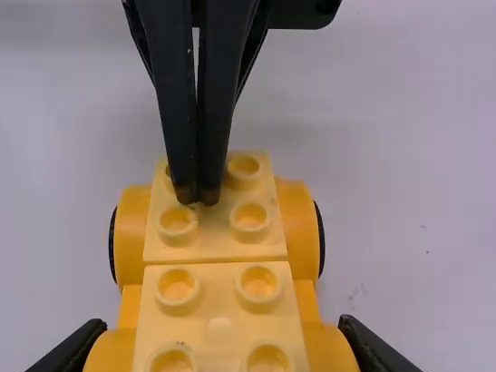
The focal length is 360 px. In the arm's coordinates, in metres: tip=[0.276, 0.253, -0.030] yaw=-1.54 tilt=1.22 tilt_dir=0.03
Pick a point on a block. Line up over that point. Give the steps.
Block: at (219, 347)
Spot straight below the gripper: (220, 337)
Error right in the picture: about 0.001 m
Error up in the picture: about -0.014 m
Picture right, in the arm's axes = (cos(yaw), sin(yaw)) = (cos(-1.54), sin(-1.54)) = (0.031, -1.000)
Picture up, in the arm's axes = (-sin(yaw), cos(yaw)) = (1.000, 0.031)
Move = error right * picture right + error up * picture up = 0.001 * (0.031, -1.000) + (-0.014) * (1.000, 0.031) = (-0.014, -0.001) m
Target = tip + move = (0.276, 0.253) + (-0.014, -0.001) = (0.262, 0.252) m
Distance to move = sqrt((-0.014)^2 + (-0.001)^2) = 0.014 m
Lined up to begin with (within 0.02 m)? 0.014 < 0.02, so yes
